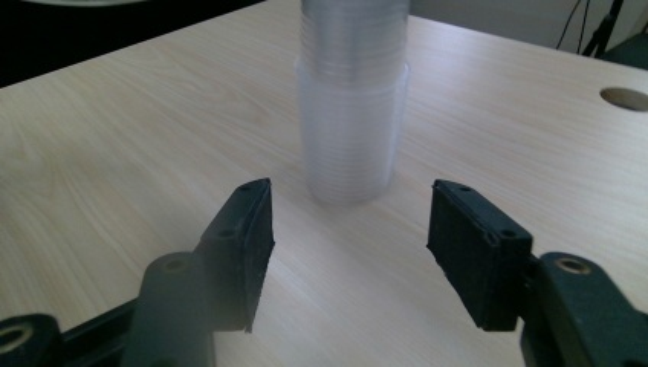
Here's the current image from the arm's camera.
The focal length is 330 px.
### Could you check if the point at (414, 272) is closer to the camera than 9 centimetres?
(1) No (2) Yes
(1) No

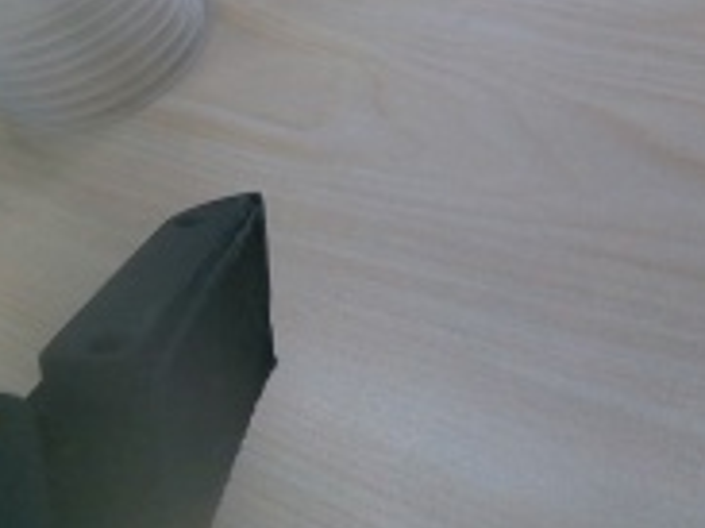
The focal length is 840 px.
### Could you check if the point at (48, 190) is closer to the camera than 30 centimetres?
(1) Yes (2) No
(1) Yes

